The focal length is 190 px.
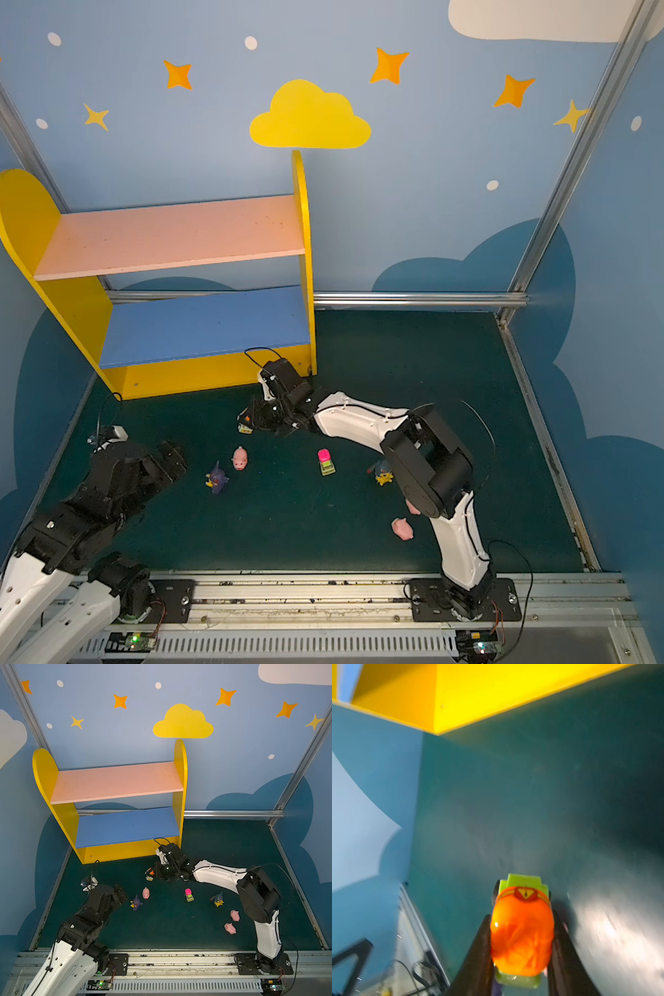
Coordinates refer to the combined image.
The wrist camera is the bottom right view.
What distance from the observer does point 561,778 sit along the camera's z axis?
6.61 inches

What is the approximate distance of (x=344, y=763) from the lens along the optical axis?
401 millimetres

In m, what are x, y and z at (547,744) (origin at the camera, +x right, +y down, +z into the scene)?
(0.050, -0.080, 0.176)

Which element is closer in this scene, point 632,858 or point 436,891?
point 632,858

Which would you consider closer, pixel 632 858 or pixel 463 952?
pixel 632 858

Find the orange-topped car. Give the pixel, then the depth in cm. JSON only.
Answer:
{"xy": [521, 940], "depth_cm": 7.0}

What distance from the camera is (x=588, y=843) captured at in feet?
0.497

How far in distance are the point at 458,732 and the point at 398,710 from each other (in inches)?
3.98

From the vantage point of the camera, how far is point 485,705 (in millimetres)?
233

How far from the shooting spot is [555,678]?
6.21 inches

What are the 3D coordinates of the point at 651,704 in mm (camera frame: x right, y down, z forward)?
(104, -79, 112)

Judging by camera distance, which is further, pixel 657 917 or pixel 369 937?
pixel 369 937

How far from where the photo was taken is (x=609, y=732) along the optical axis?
0.133 meters

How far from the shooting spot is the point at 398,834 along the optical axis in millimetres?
512

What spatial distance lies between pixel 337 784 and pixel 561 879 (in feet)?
1.557

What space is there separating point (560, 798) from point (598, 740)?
2.15 inches

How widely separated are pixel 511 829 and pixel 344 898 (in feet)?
1.641

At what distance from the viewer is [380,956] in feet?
2.020
